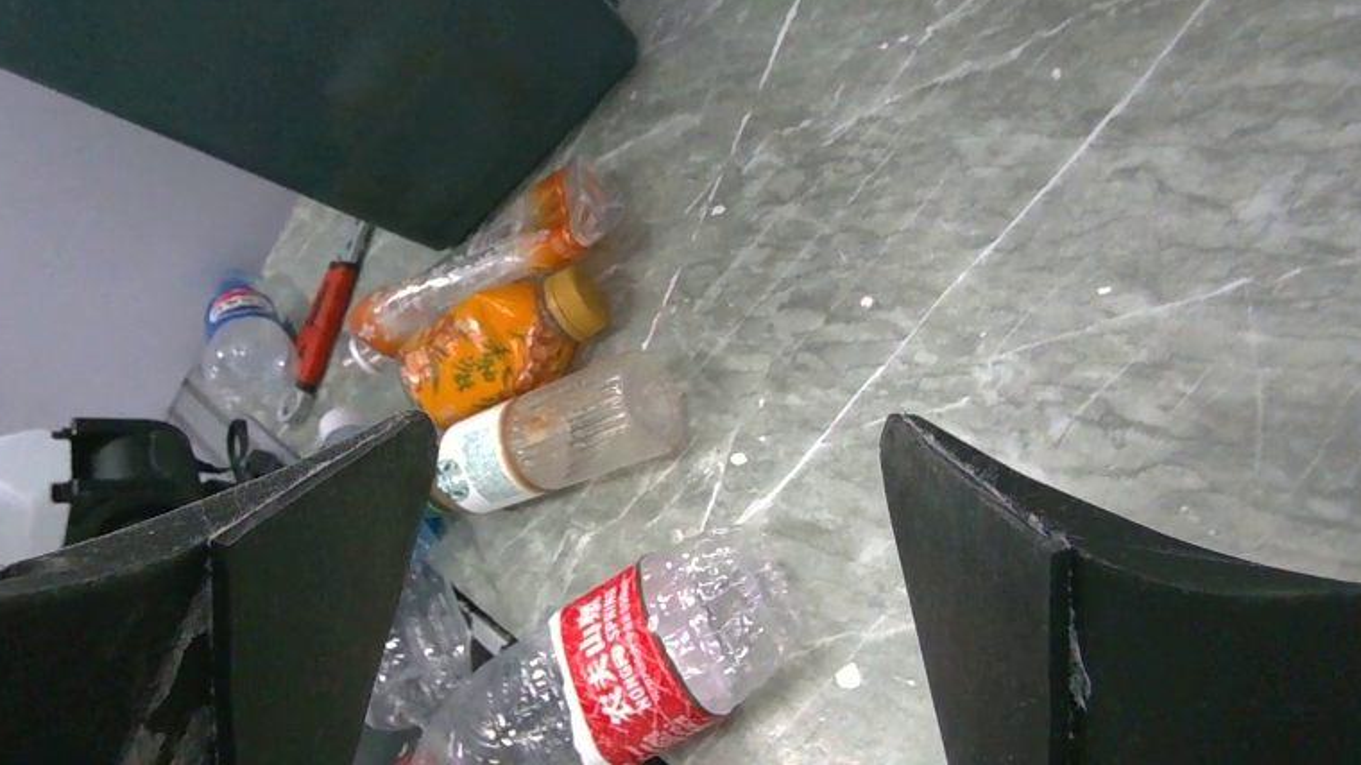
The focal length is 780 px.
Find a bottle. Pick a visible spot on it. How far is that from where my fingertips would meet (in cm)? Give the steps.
Where the fingertips would meet: pixel (657, 429), depth ≈ 14.9 cm
Bottle: pixel (597, 423), depth ≈ 36.3 cm
Forward = object depth - fingertip depth = 36.3 - 14.9 = 21.4 cm
Right of the fingertips ≈ -3.6 cm
Down from the fingertips ≈ 2.4 cm
Distance = √(forward² + right² + down²) = √(21.4² + (-3.6)² + 2.4²) = 21.8 cm
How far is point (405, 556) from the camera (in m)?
0.136
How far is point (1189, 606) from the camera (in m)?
0.058
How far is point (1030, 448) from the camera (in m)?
0.297
